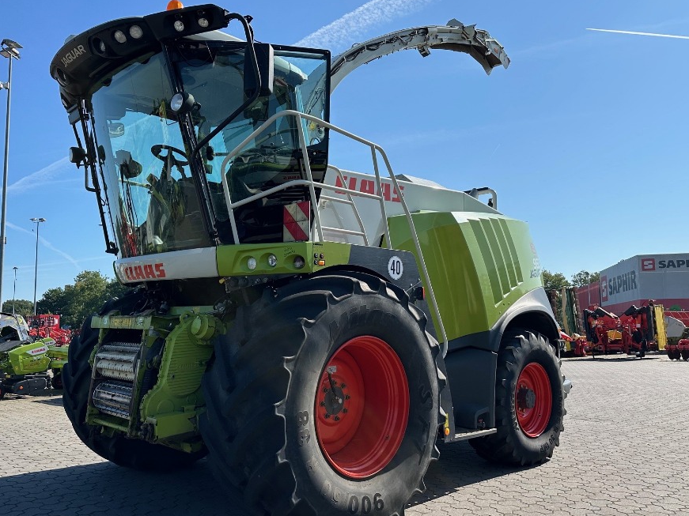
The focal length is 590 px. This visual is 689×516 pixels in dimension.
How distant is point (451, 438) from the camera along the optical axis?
454cm

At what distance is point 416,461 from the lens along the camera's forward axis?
13.3ft

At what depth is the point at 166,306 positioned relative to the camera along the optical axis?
184 inches

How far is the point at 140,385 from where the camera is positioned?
4057 mm

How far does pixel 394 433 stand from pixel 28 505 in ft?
9.63

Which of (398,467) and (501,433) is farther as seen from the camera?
(501,433)

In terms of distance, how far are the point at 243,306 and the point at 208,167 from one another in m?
1.13

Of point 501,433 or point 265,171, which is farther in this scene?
point 501,433

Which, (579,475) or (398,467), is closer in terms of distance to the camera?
(398,467)

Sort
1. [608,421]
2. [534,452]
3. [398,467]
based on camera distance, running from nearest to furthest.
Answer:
[398,467], [534,452], [608,421]

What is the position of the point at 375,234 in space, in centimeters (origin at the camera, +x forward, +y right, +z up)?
(573, 29, 23)

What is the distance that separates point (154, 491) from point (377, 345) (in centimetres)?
239

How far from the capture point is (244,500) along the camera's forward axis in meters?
3.29

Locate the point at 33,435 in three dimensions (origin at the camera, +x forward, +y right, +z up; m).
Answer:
(7.79, -4.22, -2.41)

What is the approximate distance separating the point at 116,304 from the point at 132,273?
2.59 feet

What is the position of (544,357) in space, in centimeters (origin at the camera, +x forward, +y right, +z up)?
(628, 209, -105)

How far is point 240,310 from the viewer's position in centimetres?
364

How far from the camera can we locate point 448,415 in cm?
448

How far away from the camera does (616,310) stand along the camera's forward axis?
2454 inches

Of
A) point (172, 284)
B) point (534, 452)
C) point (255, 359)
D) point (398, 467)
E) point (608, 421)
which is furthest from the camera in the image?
point (608, 421)

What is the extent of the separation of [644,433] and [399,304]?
526 centimetres

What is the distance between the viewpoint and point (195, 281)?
4706mm

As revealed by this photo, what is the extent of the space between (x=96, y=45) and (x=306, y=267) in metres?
2.26
